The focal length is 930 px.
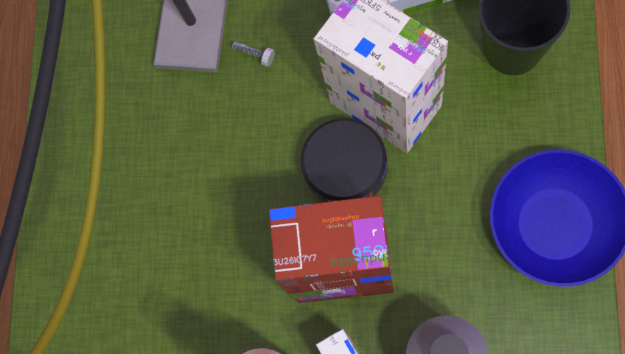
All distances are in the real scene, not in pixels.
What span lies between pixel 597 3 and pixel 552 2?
98.4 cm

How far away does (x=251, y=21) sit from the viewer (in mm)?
988

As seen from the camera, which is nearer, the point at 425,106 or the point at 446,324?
the point at 446,324

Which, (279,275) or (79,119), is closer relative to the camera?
(279,275)

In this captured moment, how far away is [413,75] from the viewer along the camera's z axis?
0.772 metres

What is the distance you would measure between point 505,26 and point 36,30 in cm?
50.4

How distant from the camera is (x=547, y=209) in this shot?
2.959 ft

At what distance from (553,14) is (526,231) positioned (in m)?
0.211

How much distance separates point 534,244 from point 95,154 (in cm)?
42.7

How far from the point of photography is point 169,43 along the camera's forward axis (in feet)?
3.199

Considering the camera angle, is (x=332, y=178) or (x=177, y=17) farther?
(x=177, y=17)

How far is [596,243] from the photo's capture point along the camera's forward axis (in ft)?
2.901

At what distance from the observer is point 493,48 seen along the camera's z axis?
2.883 feet

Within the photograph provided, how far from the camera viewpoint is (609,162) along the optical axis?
1.719 m

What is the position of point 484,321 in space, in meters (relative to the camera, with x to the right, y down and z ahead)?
(0.165, 0.138, 0.886)

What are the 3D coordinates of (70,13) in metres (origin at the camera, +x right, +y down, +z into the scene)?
(-0.265, -0.178, 1.013)

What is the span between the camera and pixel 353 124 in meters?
0.911
